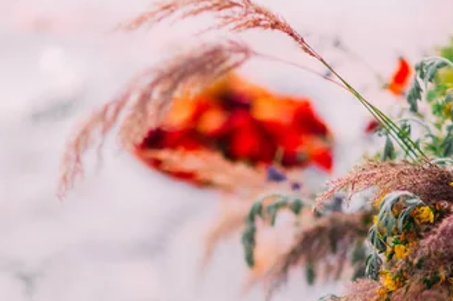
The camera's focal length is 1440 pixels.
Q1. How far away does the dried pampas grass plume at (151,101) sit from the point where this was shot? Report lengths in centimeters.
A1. 131.5 cm.

